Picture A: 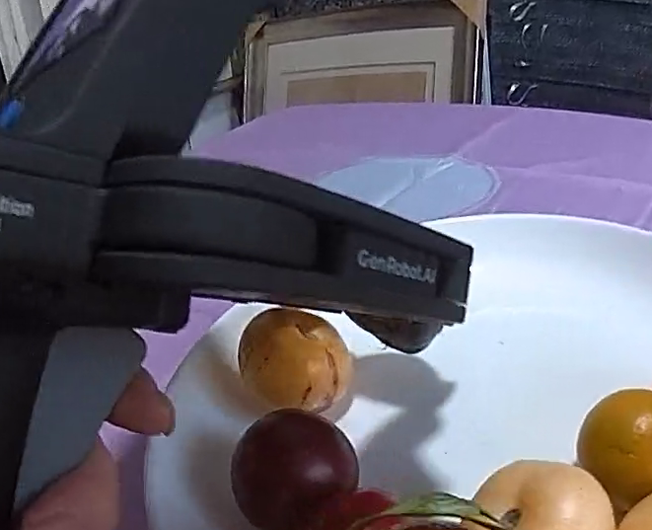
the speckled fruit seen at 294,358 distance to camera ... 219 millimetres
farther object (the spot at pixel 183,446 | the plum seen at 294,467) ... the spot at pixel 183,446
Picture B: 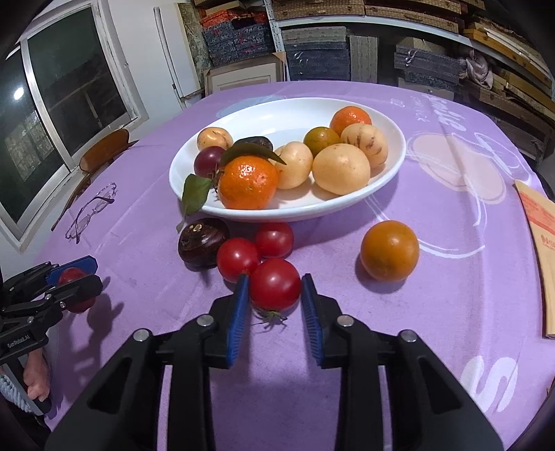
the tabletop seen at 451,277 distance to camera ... 112 millimetres
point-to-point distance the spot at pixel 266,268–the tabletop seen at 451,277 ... 135 millimetres
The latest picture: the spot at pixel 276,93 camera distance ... 472 millimetres
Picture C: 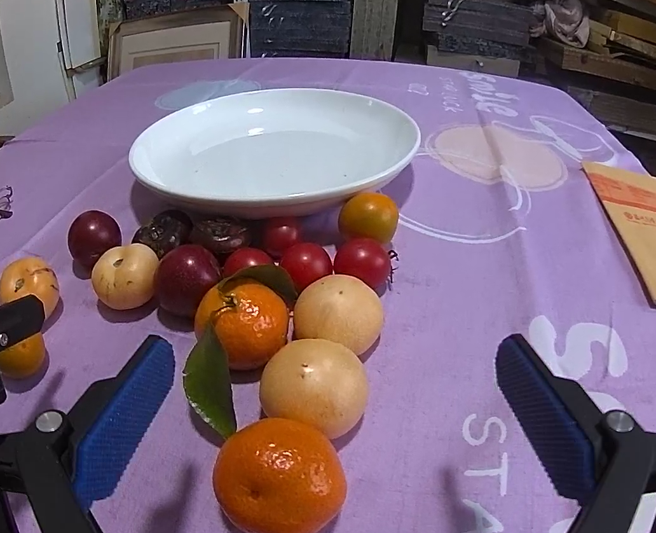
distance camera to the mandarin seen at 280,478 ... 113 millimetres
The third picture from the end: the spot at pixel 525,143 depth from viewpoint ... 523 millimetres
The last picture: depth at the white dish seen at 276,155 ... 354 millimetres
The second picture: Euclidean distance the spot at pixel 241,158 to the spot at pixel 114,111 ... 1488 millimetres
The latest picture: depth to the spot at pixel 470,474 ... 149 millimetres
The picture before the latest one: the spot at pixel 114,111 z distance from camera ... 950 millimetres
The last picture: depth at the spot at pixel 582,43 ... 1057 millimetres
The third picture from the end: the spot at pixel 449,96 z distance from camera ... 1303 millimetres
